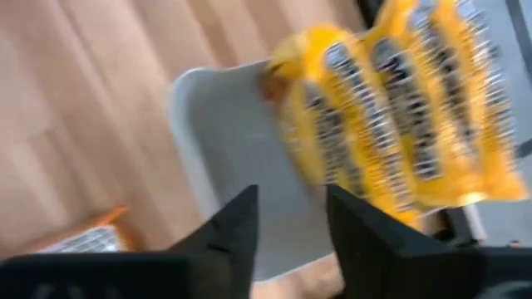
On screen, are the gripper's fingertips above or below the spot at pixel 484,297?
above

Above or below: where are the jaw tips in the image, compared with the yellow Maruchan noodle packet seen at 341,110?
below

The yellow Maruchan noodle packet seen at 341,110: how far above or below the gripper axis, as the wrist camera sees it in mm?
up 23

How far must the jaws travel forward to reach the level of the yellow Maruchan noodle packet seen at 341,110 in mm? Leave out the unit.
53

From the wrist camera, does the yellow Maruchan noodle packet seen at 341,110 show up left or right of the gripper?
right

